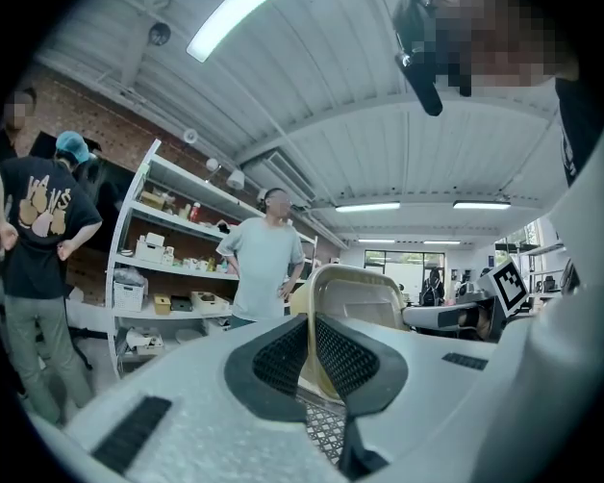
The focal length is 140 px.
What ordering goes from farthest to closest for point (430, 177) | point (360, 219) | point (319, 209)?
point (360, 219) > point (319, 209) > point (430, 177)

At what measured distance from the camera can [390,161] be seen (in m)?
1.73

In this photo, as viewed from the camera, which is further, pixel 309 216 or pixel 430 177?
pixel 309 216

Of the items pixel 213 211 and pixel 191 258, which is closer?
pixel 191 258

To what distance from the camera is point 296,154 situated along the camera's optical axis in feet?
6.52

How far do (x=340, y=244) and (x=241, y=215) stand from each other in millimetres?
4240

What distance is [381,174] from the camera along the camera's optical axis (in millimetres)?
2063

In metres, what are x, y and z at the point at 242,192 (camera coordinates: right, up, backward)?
(-0.981, 0.805, -2.259)

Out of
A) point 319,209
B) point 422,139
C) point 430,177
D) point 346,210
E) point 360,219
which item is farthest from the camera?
point 360,219

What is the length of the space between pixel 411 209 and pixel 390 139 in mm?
2118

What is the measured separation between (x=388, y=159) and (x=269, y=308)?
231.3cm

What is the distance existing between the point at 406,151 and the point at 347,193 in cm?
146.5

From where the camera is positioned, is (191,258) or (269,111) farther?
(191,258)

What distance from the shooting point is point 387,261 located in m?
5.60

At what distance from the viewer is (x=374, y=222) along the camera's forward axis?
4077 millimetres

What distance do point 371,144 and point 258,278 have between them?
79.08 inches

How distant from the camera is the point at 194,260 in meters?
1.20

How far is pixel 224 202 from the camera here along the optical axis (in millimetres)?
1571

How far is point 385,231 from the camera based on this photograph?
4.21 meters

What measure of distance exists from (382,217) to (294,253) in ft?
11.24

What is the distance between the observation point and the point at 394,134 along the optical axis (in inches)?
51.28

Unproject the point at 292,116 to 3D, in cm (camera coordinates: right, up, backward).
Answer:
(-11.3, 143.1, -137.1)

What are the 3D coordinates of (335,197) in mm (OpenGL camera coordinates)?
(727, 966, -3078)
